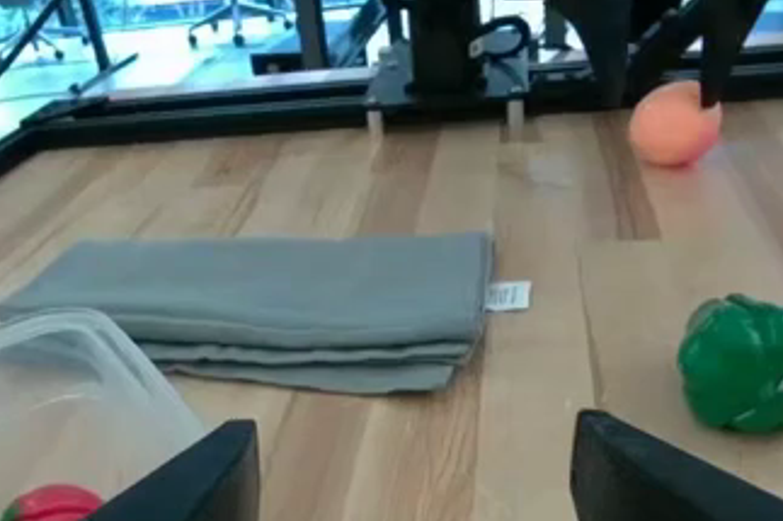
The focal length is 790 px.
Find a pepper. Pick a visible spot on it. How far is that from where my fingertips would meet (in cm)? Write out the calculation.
Where the fingertips would meet: pixel (410, 451), depth ≈ 11.0 cm
Pepper: pixel (757, 350), depth ≈ 26.5 cm
Forward = object depth − fingertip depth = 26.5 − 11.0 = 15.5 cm
Right of the fingertips ≈ 13.2 cm
Down from the fingertips ≈ -0.7 cm
Distance = √(forward² + right² + down²) = √(15.5² + 13.2² + (-0.7)²) = 20.4 cm
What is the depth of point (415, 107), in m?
0.612
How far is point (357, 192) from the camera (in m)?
0.525
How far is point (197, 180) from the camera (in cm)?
58.6
